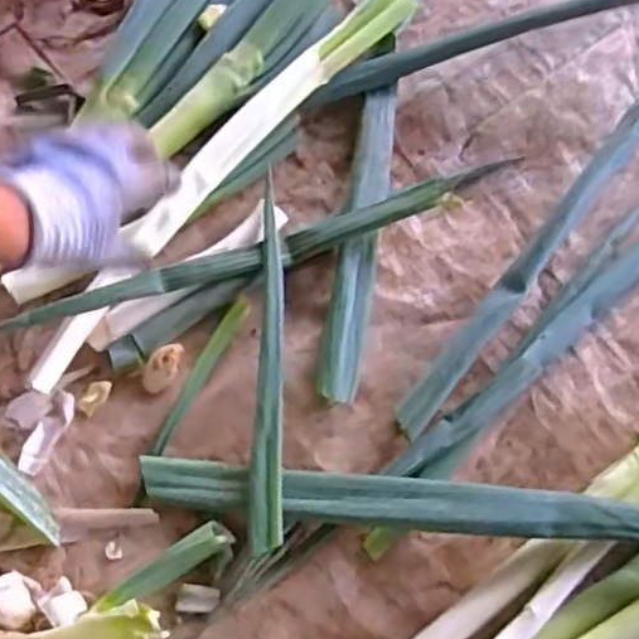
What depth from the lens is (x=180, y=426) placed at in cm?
55.7

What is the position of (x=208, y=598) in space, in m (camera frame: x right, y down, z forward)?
(-0.077, 0.194, 0.512)

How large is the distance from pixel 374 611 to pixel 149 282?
288 millimetres

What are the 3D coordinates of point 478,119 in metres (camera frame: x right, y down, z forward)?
(0.133, -0.168, 0.689)

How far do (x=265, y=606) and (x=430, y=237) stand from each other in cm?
31.5

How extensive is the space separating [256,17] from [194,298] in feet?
0.828

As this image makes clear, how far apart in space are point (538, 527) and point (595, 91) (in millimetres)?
391

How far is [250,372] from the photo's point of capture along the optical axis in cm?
57.3

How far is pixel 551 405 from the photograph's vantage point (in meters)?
0.592

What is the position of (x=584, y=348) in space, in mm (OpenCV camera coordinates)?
(201, 25, 611)

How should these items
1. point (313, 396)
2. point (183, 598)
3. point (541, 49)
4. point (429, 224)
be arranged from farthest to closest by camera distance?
point (541, 49) > point (429, 224) > point (313, 396) > point (183, 598)

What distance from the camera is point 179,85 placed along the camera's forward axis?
637 mm

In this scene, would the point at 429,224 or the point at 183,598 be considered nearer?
the point at 183,598

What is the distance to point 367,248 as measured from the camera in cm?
60.1

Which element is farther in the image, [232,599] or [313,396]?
[313,396]

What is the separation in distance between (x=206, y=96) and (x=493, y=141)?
24.6cm

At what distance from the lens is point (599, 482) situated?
1.846 ft

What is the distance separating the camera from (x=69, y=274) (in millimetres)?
571

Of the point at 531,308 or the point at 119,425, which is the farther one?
the point at 531,308

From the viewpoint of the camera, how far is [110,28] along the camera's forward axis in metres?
0.685

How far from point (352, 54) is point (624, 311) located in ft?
0.977

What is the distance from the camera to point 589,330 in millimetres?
615

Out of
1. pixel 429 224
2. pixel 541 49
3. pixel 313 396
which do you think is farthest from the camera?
pixel 541 49
